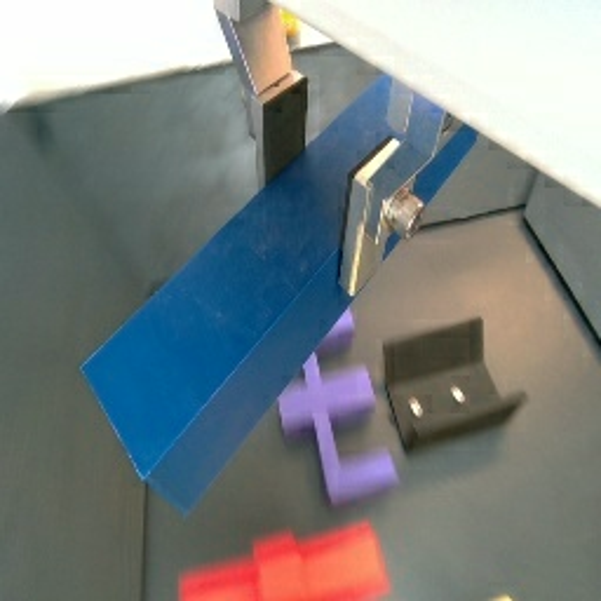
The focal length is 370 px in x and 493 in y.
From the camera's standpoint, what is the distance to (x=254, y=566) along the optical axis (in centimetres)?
28.0

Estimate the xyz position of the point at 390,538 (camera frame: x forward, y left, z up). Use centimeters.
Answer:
(35.5, -9.5, -17.2)

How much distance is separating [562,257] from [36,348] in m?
0.627

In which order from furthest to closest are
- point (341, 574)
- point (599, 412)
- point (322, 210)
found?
point (599, 412), point (341, 574), point (322, 210)

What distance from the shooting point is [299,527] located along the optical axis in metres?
0.364

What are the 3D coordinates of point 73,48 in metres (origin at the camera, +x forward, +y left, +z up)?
(0.548, 0.330, 0.288)

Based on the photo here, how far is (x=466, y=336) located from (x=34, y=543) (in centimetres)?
44.2

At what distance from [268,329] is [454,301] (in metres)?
0.412

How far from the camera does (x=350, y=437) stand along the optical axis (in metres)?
0.403

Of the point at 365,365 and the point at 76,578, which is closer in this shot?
the point at 76,578

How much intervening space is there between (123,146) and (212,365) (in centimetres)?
43.5

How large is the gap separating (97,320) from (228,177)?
21.1 cm

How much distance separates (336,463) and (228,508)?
11.6cm

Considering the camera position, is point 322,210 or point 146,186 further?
point 146,186

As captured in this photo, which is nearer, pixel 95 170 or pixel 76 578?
pixel 76 578

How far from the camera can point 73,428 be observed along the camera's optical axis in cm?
34.8

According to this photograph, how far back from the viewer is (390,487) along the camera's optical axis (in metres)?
0.378

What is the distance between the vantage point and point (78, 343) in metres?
0.388

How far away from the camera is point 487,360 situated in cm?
43.9

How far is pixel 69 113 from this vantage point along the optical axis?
0.466 metres

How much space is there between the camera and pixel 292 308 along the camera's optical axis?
13.7 cm

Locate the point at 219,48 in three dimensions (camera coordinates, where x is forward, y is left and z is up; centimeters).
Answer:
(56.2, 11.4, 29.4)

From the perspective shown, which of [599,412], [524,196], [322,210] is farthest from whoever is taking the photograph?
[524,196]
